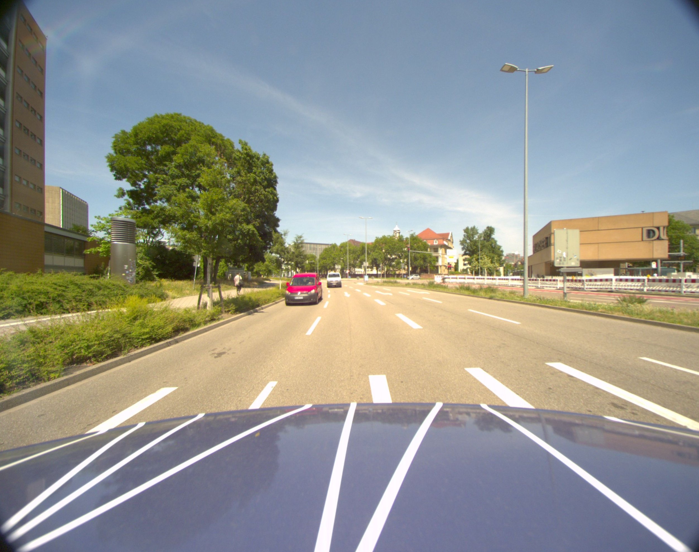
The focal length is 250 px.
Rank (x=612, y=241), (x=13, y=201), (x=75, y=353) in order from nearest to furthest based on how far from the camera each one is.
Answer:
(x=75, y=353) < (x=612, y=241) < (x=13, y=201)

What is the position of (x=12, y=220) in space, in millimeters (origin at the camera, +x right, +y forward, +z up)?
(-19660, 15161, 3203)

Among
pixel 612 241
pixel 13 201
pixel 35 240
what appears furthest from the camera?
pixel 13 201

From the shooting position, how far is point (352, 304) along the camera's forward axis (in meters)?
14.2

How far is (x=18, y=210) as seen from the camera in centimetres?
3404

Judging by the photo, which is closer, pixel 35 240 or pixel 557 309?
pixel 557 309

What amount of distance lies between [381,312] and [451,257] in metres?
39.2

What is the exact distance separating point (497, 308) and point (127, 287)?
57.5 ft

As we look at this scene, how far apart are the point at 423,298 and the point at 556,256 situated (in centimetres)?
758

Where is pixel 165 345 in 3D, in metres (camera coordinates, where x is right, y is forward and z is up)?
(-4.42, 6.18, -1.67)

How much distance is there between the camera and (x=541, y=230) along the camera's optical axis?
34.9m

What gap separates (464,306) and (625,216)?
1111 inches

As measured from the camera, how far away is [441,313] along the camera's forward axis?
10232 millimetres

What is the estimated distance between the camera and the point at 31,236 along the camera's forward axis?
1658 centimetres

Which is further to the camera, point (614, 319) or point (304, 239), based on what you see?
point (304, 239)

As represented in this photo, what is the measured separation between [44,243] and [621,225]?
5022cm

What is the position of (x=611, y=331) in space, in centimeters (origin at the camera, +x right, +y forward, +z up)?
(691, 655, -147)

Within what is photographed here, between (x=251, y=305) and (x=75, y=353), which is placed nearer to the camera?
(x=75, y=353)

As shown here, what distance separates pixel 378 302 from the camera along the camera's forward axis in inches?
591

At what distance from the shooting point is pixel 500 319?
28.1 ft

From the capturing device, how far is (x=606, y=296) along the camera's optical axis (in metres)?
16.4

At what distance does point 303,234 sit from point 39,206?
40.5 metres

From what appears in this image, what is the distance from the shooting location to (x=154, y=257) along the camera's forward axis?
3356cm
